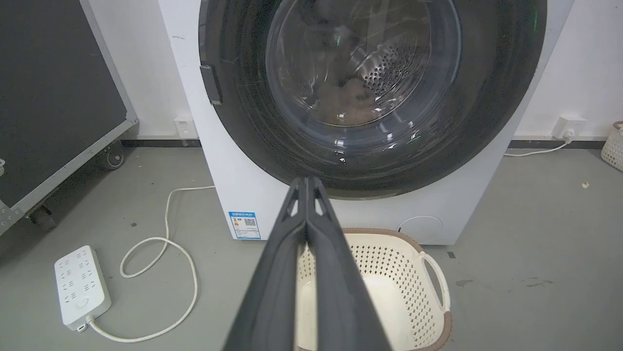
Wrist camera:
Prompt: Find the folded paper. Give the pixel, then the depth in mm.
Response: Folded paper not found.

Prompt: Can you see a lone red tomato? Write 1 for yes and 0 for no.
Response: 0

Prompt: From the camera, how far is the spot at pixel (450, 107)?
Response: About 385 mm.

